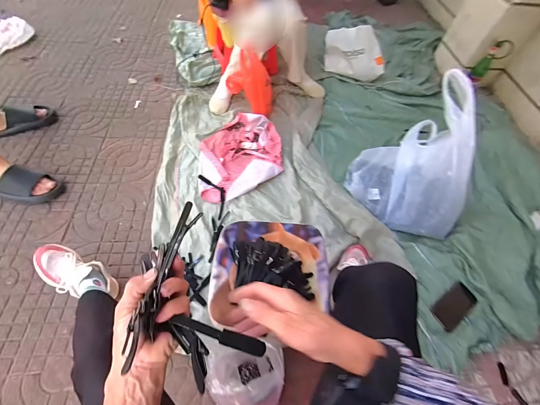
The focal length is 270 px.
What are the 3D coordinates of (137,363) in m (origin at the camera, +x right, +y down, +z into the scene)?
(-0.138, 0.167, 0.280)

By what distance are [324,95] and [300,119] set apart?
11.96 inches

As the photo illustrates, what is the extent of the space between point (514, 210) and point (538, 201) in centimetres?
16.9

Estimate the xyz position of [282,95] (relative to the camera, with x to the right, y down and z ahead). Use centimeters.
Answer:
(6.6, -56.3, 142.1)

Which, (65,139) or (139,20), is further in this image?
(139,20)

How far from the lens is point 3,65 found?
1483mm

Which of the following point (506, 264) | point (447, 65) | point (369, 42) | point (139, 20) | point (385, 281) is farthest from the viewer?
point (139, 20)

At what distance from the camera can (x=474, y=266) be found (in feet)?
2.975

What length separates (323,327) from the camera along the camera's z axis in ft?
0.913

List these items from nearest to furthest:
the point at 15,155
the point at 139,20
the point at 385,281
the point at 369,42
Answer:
1. the point at 385,281
2. the point at 15,155
3. the point at 369,42
4. the point at 139,20

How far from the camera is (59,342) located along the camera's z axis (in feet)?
2.466

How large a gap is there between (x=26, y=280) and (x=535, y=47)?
2.363m

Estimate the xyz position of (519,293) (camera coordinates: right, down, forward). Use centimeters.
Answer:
(83.4, 30.4, 90.3)

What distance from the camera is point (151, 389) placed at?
0.276m

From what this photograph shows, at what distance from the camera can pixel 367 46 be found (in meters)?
1.400

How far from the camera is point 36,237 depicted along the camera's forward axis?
92.8 centimetres

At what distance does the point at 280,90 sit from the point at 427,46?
1.155 meters

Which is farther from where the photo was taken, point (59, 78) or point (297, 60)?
point (59, 78)

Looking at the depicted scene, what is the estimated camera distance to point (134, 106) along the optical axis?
134.4 cm

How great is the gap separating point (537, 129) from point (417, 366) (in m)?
1.784

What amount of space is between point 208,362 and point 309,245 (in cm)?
33.7

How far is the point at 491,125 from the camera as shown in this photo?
1336 mm
